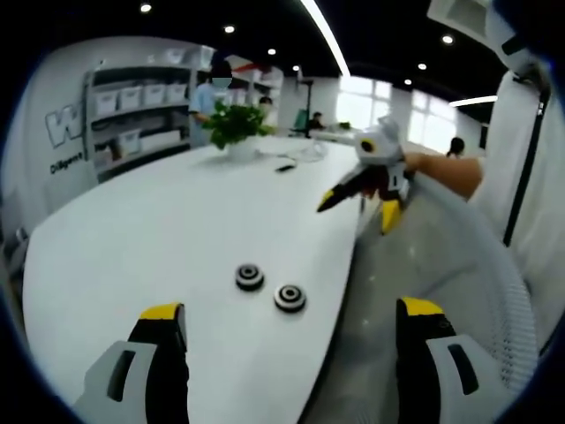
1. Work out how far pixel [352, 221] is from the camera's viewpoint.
45 cm.
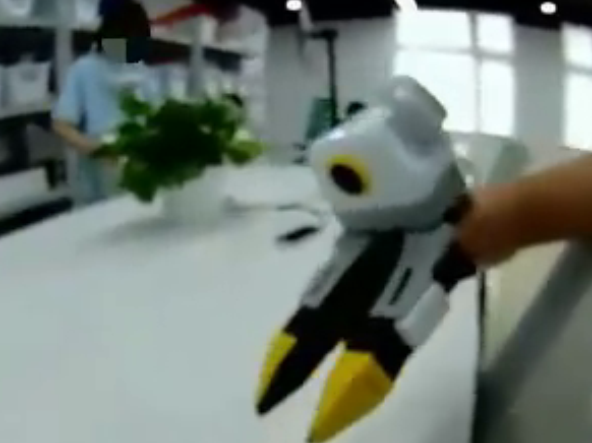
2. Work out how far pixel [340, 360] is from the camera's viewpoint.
20 cm.
